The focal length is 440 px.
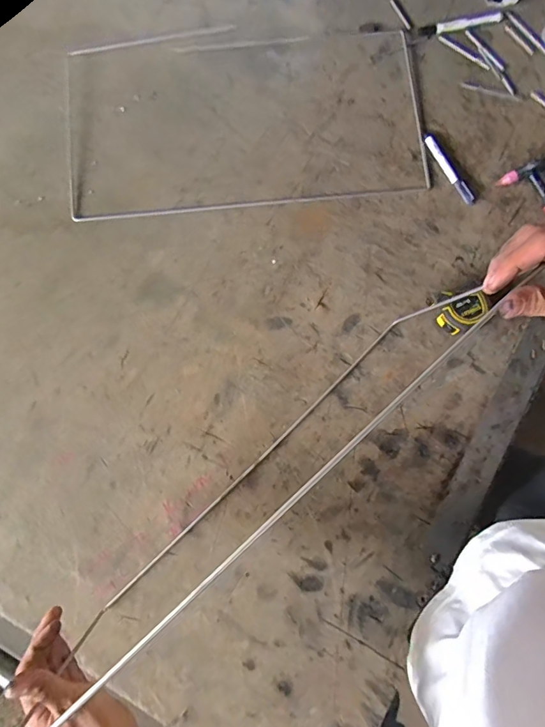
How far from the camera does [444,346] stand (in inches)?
25.02

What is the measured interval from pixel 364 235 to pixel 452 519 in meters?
0.423

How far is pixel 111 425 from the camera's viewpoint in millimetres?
611

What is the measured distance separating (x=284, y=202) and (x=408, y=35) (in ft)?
1.217

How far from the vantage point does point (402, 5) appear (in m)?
0.747

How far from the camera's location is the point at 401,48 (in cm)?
72.1

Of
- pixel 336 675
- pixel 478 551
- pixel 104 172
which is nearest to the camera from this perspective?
pixel 478 551

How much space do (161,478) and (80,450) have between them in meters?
0.122

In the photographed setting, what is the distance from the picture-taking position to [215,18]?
0.717 m

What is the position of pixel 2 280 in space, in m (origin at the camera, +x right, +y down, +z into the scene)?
(-0.406, -0.125, 0.655)

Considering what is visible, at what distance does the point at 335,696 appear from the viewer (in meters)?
0.549

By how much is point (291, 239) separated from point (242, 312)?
136 mm

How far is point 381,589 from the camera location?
57.1 cm

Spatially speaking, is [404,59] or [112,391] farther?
[404,59]

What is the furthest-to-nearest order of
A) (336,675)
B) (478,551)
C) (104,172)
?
(104,172) > (336,675) > (478,551)

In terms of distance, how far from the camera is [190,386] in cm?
62.1

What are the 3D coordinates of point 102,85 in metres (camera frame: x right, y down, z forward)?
(-0.277, -0.452, 0.709)

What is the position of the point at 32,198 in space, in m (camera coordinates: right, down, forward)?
(-0.374, -0.256, 0.678)

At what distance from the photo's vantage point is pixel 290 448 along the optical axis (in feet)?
1.980

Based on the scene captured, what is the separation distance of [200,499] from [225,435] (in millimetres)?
91

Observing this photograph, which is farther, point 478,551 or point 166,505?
point 166,505

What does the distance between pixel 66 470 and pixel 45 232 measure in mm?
359

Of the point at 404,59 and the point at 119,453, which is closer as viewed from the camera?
the point at 119,453
